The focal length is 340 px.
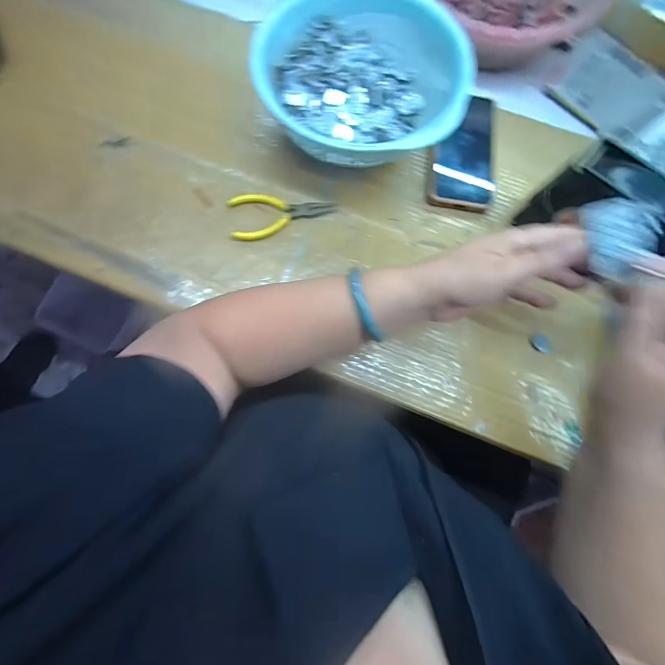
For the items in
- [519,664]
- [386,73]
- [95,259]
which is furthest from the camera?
[386,73]

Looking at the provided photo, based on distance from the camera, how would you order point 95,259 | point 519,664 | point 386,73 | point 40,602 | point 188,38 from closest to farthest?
point 40,602 < point 519,664 < point 95,259 < point 386,73 < point 188,38

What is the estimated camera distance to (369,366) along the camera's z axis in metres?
0.38

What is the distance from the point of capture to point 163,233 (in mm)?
376

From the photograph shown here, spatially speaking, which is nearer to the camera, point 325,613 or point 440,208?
point 325,613

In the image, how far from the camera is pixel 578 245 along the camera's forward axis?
258 millimetres

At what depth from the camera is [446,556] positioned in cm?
21.7

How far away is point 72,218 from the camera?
0.36 metres

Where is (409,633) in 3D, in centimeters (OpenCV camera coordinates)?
(3.7, 14.8, 18.6)

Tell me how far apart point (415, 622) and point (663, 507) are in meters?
0.23

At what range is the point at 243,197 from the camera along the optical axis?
1.287 ft

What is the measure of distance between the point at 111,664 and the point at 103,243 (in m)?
0.37

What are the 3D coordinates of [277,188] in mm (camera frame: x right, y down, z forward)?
(-69, -178, 400)

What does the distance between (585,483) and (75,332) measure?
4.196 ft

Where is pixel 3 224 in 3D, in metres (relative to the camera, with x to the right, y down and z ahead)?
(-0.376, -0.126, 0.355)

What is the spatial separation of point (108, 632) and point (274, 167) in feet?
1.38

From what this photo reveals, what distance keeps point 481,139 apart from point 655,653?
1.637 feet

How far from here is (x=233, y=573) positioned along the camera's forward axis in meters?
0.18

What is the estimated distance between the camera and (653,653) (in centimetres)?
29.0

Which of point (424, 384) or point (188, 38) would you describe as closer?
point (424, 384)

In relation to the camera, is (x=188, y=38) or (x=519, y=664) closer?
(x=519, y=664)

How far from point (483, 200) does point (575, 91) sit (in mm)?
209

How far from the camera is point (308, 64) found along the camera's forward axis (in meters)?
0.37
